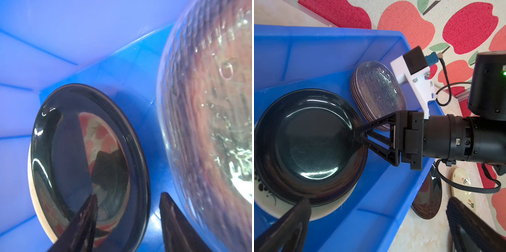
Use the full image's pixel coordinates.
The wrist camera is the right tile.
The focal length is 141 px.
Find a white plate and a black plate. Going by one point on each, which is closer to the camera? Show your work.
White plate: at (268, 200), depth ≈ 15.3 cm
Black plate: at (309, 144), depth ≈ 19.5 cm
Depths: 15.3 < 19.5
Closer to the camera: white plate
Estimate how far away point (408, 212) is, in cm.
30.8
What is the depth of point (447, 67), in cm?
58.1
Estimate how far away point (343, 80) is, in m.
0.293
